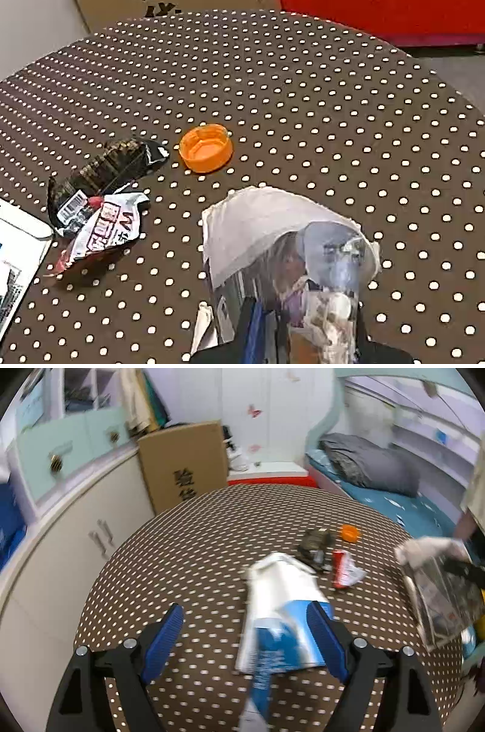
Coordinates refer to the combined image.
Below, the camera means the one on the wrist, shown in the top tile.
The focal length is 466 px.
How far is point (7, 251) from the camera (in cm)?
22.3
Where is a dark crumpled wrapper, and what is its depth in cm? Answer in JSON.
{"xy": [104, 177], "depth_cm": 24.9}
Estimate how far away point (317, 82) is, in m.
0.293
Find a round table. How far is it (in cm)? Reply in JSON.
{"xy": [344, 86], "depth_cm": 28.6}
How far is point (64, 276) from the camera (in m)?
0.222
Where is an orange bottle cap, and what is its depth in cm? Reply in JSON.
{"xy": [207, 148], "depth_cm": 25.3}
